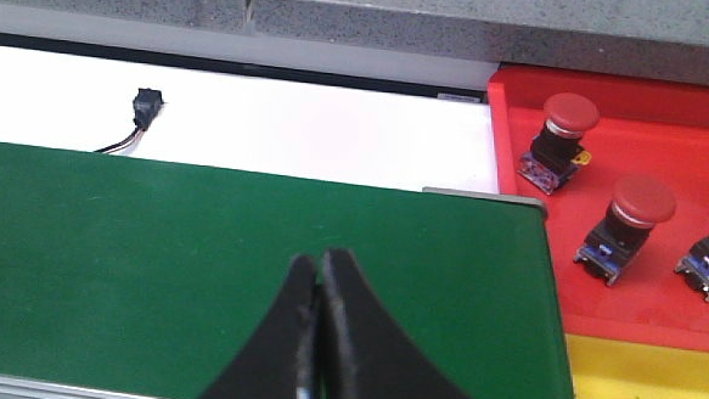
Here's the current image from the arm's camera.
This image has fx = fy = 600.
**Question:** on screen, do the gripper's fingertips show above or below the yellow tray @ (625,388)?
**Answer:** Above

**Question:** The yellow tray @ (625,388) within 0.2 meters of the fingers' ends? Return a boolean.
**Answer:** False

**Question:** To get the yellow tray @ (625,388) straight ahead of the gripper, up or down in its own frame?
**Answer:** Down

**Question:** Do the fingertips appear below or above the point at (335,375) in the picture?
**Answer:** Above

